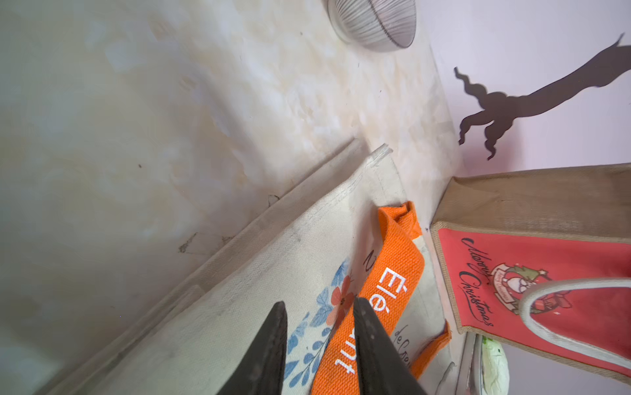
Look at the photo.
Between the point at <70, 359> and the point at <504, 85>, the one lying at greater depth is the point at <504, 85>.
Of the point at <494, 378> and the point at <270, 148>, the camera is farther from the point at <494, 378>.
Weighing the point at <463, 297> against the point at <366, 165> for camera distance, the nearer is the point at <366, 165>.
